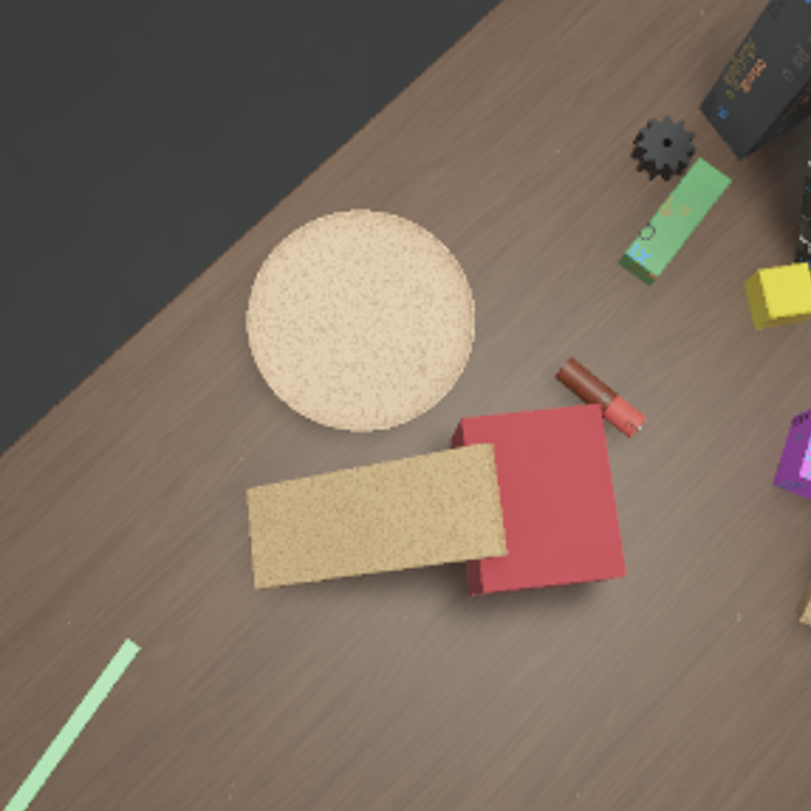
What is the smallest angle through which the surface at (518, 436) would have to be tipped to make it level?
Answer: 0 deg
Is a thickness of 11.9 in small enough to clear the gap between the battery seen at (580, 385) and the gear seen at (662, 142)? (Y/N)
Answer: N
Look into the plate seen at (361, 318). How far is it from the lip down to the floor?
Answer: 0.4 in
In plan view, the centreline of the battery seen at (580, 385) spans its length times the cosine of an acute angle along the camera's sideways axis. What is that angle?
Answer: 40 deg
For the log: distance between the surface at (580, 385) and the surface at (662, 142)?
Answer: 7.4 in
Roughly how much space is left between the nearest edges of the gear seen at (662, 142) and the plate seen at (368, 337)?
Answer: 5.9 in
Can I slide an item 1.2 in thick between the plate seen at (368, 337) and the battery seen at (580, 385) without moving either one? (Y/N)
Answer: Y
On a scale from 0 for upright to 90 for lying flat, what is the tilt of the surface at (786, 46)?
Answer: 0 deg
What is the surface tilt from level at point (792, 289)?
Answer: 0 deg
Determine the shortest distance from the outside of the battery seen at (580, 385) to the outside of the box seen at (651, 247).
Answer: 3.1 in
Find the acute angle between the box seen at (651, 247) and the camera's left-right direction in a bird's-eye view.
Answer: 52 deg
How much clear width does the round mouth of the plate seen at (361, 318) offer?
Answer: 6.1 in
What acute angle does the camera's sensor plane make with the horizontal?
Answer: 11 deg
